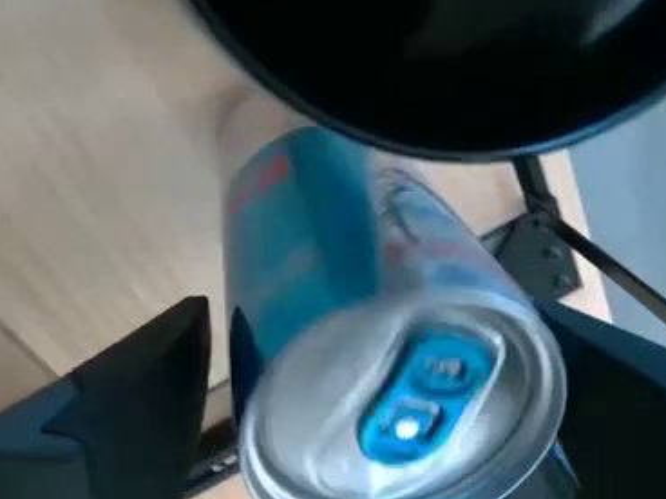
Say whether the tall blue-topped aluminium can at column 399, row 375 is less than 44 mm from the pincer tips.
Yes.

